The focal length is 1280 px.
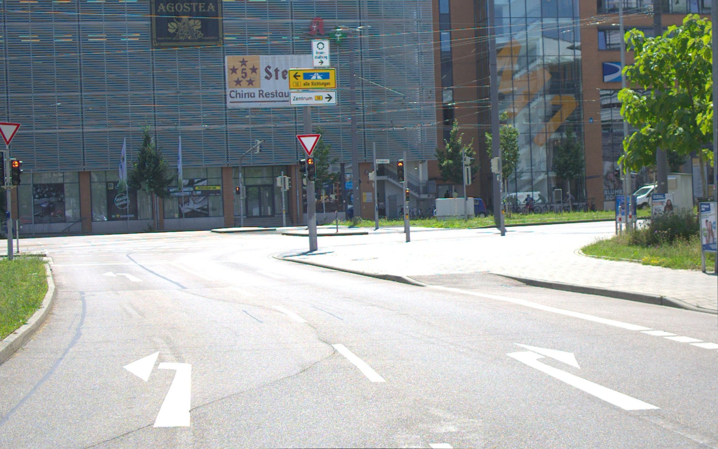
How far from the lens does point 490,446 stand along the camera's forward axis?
8180 millimetres

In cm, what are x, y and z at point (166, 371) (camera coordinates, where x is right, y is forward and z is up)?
(-179, 1206, -142)

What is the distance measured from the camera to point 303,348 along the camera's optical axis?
1395 cm

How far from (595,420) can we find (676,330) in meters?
6.63

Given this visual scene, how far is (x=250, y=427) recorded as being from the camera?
8.94 m

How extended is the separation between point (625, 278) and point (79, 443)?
16.4m

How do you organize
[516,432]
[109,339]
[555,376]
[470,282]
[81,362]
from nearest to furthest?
[516,432]
[555,376]
[81,362]
[109,339]
[470,282]

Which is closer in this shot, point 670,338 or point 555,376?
point 555,376

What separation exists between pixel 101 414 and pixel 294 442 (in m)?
1.94

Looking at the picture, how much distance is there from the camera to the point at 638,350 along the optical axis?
43.5 ft

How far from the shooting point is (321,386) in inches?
433

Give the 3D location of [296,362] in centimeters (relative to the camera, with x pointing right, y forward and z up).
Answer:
(-60, 1278, -141)

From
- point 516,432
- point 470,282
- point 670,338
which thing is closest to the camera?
point 516,432

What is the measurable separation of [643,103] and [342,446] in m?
26.5

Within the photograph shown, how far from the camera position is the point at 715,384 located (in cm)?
1068

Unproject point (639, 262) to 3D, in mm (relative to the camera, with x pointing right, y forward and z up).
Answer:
(5905, 26743, -890)

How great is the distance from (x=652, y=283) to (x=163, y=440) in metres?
15.0

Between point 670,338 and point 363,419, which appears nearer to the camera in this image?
point 363,419

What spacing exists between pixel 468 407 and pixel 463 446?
152cm

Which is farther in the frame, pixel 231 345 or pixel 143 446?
pixel 231 345

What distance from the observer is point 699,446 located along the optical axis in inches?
314

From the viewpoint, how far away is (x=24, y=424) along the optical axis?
9302mm

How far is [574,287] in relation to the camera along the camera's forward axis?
75.4 ft
